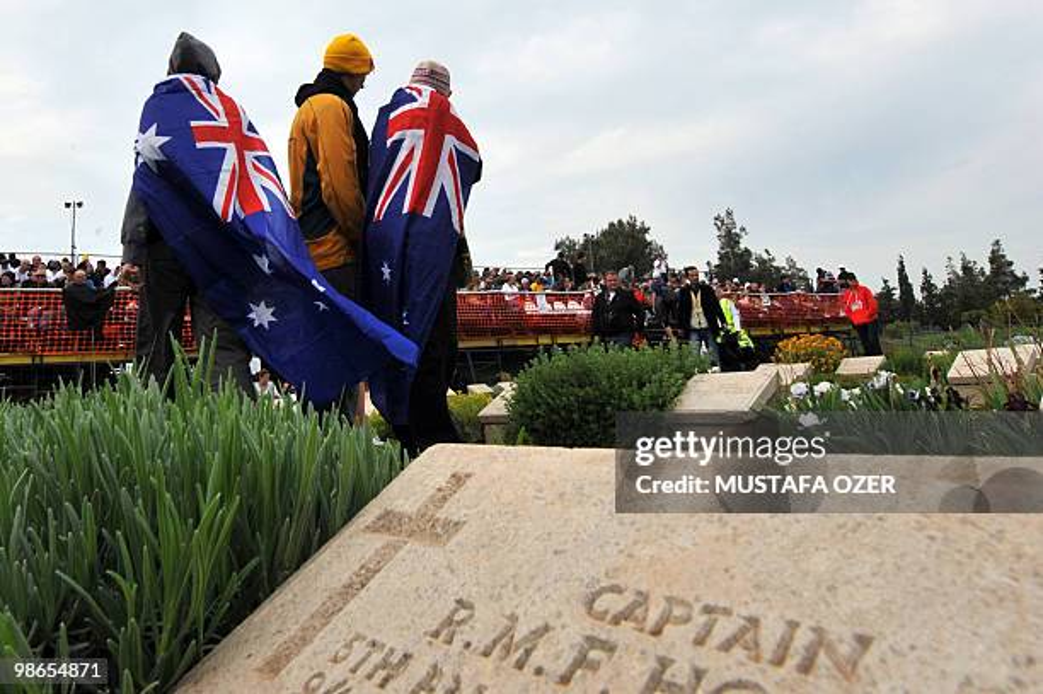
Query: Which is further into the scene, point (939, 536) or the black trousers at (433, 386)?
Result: the black trousers at (433, 386)
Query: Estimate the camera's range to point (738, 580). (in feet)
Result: 7.1 feet
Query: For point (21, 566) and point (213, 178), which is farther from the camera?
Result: point (213, 178)
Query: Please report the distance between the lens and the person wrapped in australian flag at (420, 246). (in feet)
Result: 13.9 feet
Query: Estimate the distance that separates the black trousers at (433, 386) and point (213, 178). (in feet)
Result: 3.7 feet
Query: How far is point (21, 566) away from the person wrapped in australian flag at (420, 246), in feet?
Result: 7.2 feet
